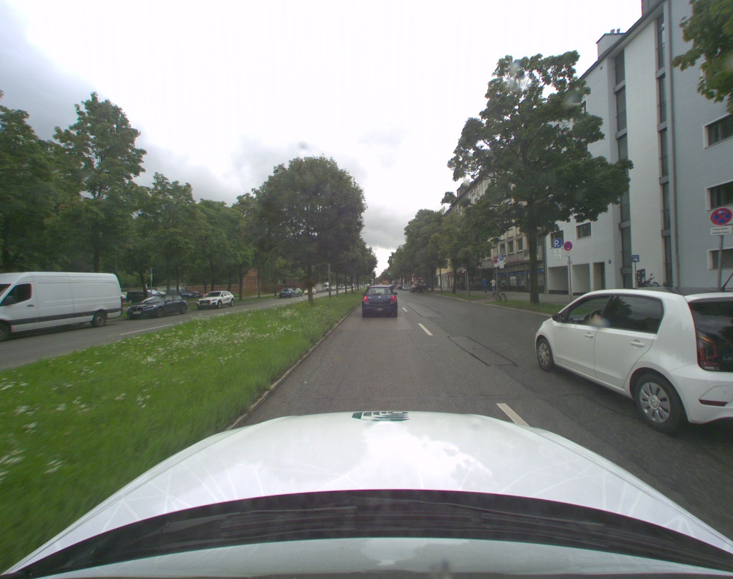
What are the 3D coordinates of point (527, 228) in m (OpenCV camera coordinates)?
(9.59, -3.61, 20.02)

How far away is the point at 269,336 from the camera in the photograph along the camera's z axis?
764 centimetres

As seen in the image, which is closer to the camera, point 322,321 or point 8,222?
point 322,321

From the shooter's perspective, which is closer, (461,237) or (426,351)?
(426,351)

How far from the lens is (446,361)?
6.58m

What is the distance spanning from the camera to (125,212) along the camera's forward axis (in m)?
20.4

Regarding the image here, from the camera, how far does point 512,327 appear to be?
11.3m

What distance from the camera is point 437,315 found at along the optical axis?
16.3 meters

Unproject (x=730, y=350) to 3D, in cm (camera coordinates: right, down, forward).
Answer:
(308, 51, 282)

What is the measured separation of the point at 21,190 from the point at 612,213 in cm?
3033

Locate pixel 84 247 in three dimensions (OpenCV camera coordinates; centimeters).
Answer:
(-1692, -252, 2105)

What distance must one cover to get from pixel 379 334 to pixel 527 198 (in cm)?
1110

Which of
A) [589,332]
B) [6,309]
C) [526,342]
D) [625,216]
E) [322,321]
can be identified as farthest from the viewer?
[625,216]

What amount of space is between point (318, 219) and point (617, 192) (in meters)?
16.2

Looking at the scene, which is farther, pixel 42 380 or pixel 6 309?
pixel 6 309

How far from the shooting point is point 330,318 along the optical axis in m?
11.3

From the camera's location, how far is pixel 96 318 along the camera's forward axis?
16.9m

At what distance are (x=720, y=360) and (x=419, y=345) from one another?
19.3 feet

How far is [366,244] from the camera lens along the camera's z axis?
51378 millimetres

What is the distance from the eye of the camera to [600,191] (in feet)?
59.1

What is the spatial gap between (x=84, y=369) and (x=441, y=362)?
566 cm

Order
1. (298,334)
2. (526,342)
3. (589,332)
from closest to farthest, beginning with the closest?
(589,332) < (298,334) < (526,342)

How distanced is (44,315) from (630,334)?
19.1 metres
